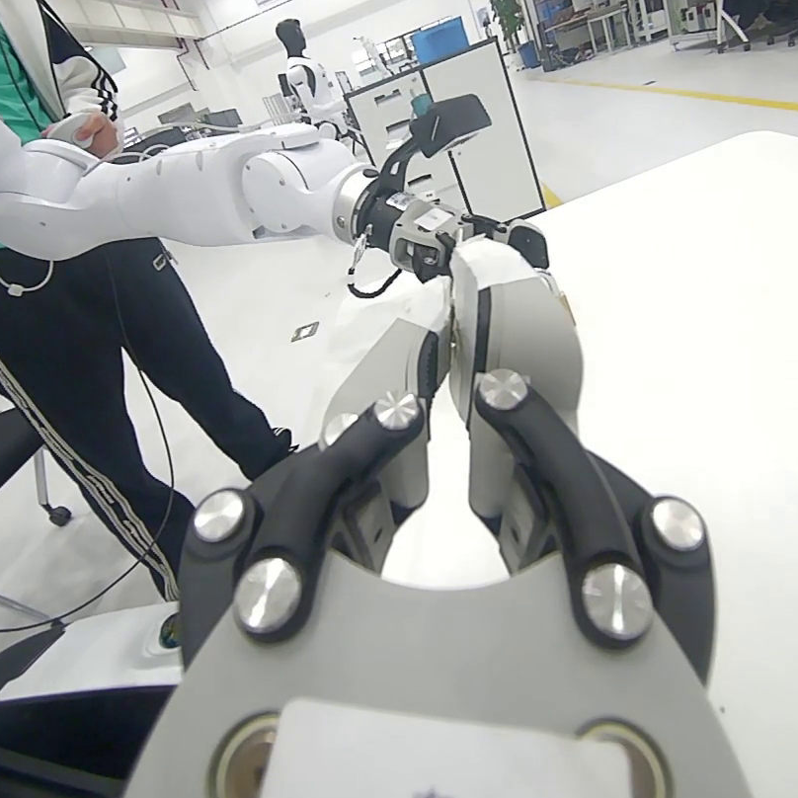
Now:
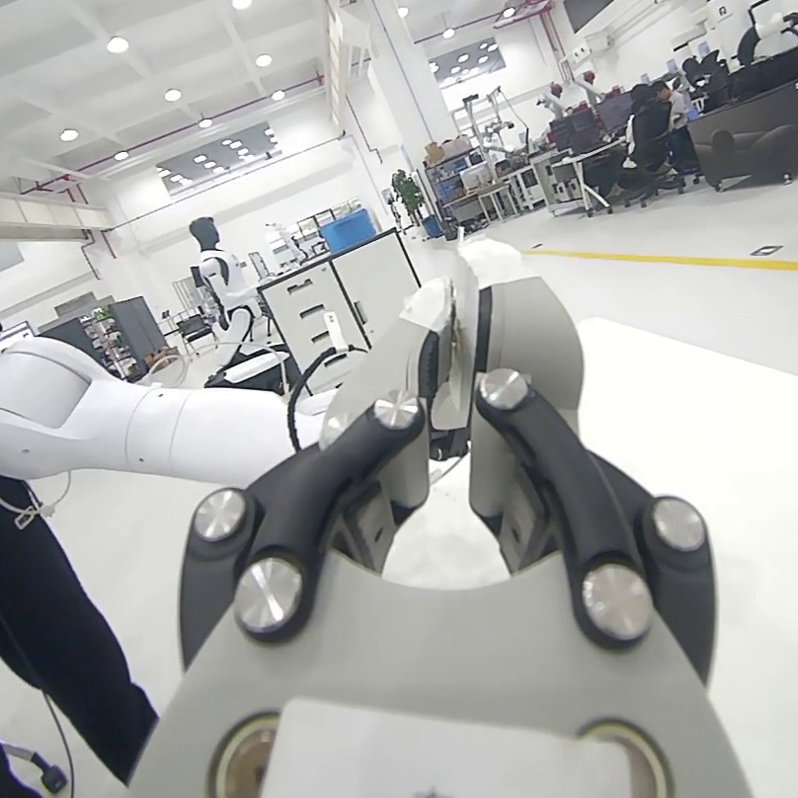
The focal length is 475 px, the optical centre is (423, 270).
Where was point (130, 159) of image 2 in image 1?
out of view
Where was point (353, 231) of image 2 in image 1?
[446, 42]
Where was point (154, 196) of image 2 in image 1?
[242, 3]
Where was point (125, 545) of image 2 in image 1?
[221, 338]
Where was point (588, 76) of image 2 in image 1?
out of view
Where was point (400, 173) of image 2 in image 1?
out of view
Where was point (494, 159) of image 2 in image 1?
out of view
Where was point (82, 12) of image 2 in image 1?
out of view
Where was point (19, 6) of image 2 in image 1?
out of view
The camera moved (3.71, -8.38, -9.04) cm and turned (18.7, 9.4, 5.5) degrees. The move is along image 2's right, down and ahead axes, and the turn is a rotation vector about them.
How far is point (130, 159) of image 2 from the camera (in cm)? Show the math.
In image 1: out of view, so can't triangulate
Depth ≈ 612.6 cm
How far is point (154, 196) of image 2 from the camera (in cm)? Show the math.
In image 1: (242, 3)
Lens distortion: small
Without the rotation = (242, 3) rotated by (-18.7, -9.4, -5.5) degrees = (156, 189)
Shift in y = 189 - 196 = -7 px, too small to triangulate
Depth ≈ 618.4 cm
